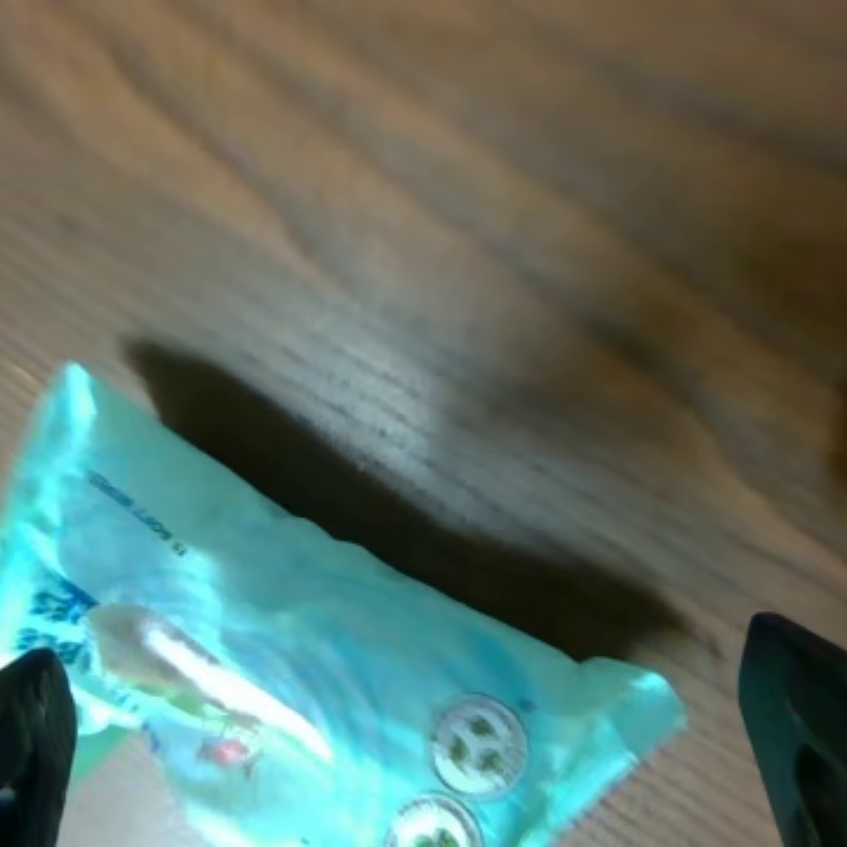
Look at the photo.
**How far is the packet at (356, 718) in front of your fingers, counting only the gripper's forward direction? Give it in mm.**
About 12 mm.

